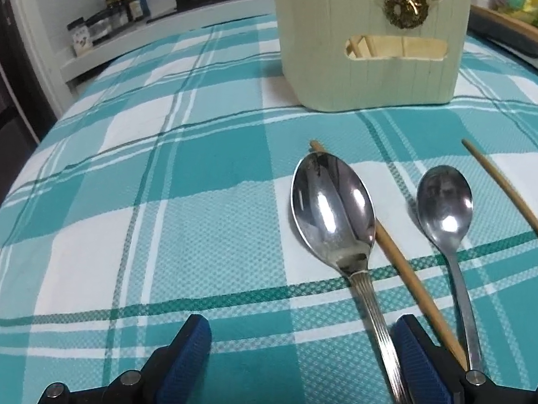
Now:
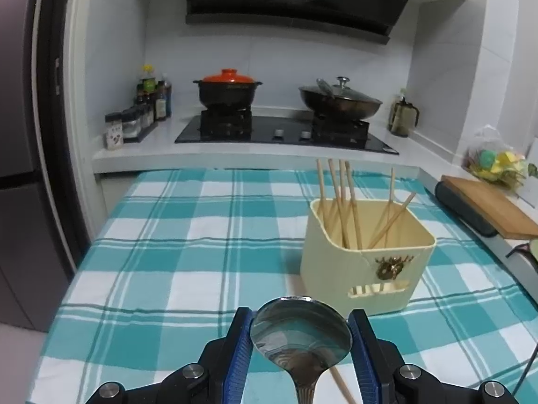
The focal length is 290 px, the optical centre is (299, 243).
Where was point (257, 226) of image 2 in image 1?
[232, 51]
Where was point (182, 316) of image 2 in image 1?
[112, 153]
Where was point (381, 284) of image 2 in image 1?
[401, 40]
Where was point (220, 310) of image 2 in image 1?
[161, 131]
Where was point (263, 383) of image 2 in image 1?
[199, 208]
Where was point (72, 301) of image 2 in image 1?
[12, 190]
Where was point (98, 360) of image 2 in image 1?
[13, 240]
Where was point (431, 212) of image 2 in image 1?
[462, 38]
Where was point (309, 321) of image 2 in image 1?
moved
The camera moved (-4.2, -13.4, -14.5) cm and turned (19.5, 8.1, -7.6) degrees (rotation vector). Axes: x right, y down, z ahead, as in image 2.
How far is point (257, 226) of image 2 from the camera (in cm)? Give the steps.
Same point in image 1: (232, 51)
Lens distortion: too large to triangulate
Depth ≈ 55.9 cm
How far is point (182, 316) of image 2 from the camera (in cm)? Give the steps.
Same point in image 1: (112, 153)
Lens distortion: too large to triangulate
Depth ≈ 36.0 cm
